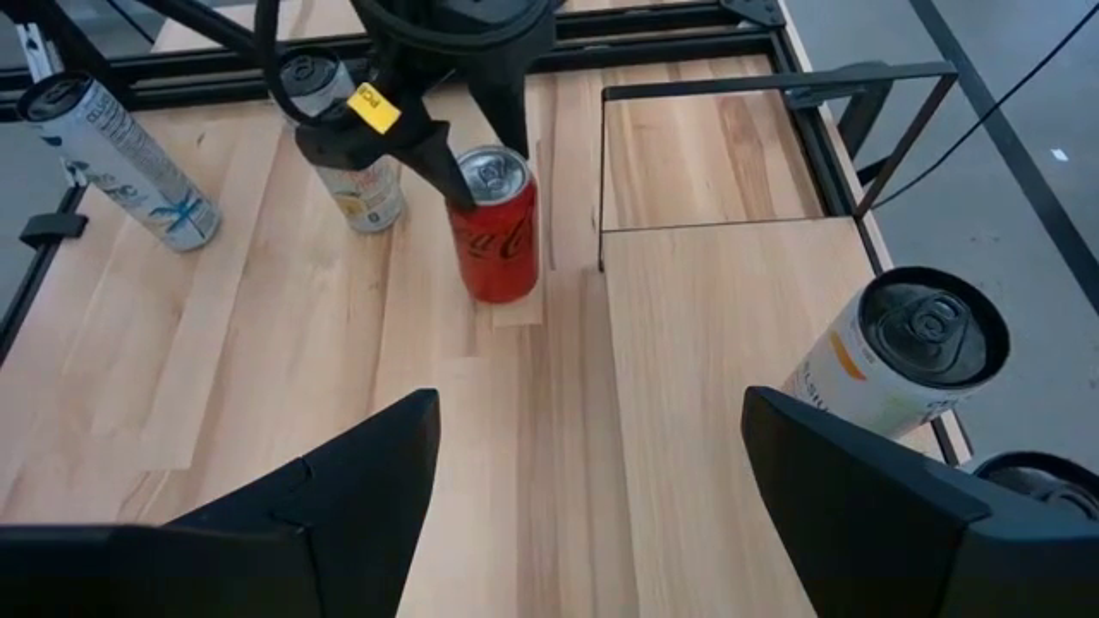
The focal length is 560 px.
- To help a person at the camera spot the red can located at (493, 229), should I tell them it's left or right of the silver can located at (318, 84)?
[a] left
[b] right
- [b]
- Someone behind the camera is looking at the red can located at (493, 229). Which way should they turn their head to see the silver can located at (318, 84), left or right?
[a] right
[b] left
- [b]
